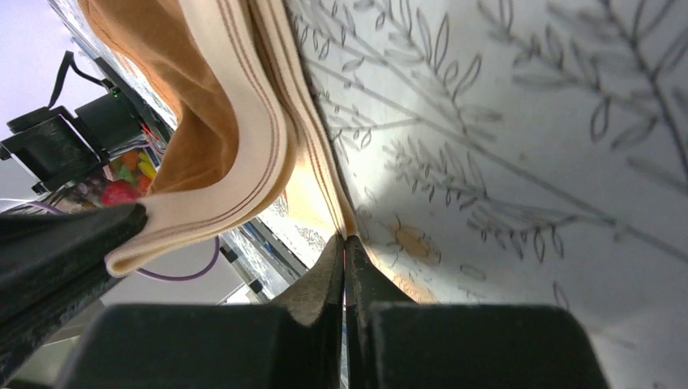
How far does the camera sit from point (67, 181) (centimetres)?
41.0cm
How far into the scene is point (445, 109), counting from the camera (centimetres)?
7.0cm
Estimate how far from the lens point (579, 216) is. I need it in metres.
0.061m
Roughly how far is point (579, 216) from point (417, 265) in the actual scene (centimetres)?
6.8cm
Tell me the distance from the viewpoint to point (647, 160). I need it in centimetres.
4.8cm
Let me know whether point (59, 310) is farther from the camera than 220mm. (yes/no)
no
